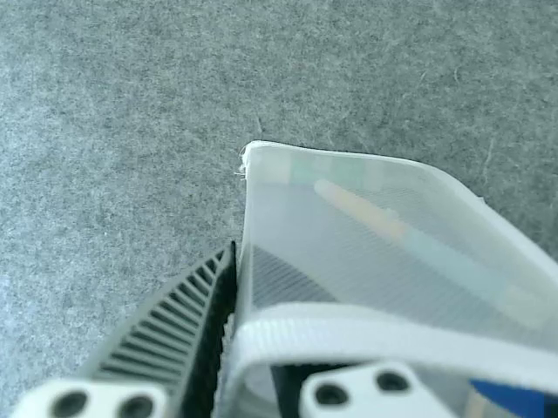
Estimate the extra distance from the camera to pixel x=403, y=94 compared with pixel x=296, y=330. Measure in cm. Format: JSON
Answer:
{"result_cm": 21}
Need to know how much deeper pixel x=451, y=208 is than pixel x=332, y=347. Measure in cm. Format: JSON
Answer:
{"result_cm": 18}
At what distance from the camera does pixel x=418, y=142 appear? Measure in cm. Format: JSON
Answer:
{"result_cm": 30}
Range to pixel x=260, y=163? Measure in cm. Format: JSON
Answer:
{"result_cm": 29}
